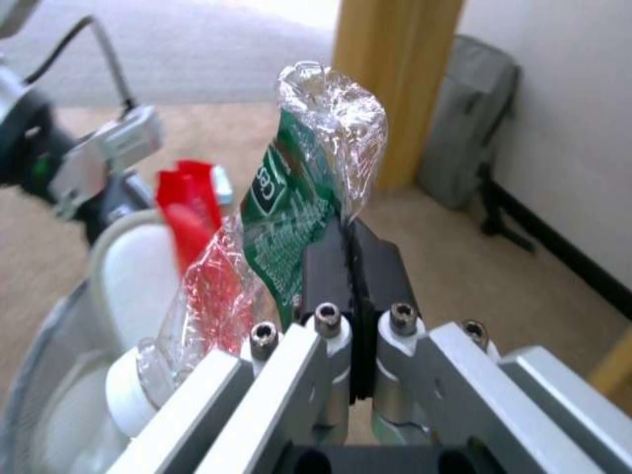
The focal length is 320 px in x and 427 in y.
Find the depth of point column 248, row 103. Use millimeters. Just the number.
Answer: 1464
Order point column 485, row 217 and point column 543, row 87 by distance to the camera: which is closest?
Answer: point column 543, row 87
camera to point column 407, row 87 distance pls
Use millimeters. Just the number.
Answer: 1011
